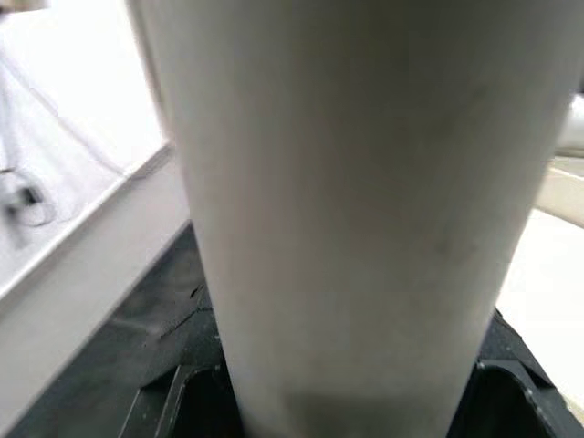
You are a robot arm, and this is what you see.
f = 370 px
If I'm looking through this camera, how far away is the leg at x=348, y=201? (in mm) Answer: About 43 millimetres from the camera.
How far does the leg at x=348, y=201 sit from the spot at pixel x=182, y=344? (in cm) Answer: Estimated: 4.1 centimetres.
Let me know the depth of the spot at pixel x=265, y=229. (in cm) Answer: Roughly 4.7 centimetres.
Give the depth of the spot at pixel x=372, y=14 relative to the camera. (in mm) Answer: Its depth is about 36 millimetres.
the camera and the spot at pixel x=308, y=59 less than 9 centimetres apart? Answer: yes
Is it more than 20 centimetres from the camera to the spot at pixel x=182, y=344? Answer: no
